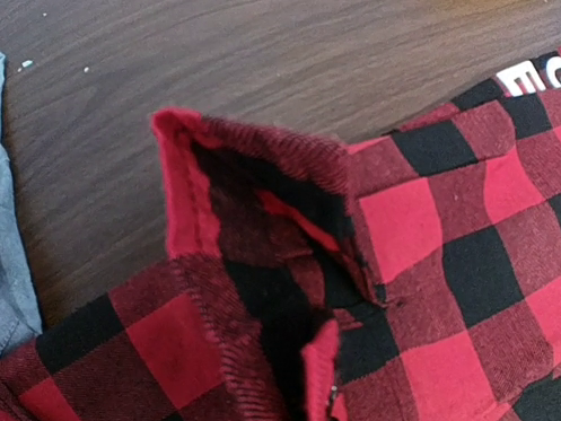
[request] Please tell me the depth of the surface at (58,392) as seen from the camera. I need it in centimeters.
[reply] Approximately 12.6 cm
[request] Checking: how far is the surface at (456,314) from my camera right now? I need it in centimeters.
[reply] Approximately 14.6 cm
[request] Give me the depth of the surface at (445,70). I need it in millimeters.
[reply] Approximately 204 mm
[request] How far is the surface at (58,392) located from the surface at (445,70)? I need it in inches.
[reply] Approximately 10.2 in
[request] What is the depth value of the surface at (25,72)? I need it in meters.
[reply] Approximately 0.205 m
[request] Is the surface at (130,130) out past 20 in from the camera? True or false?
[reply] False
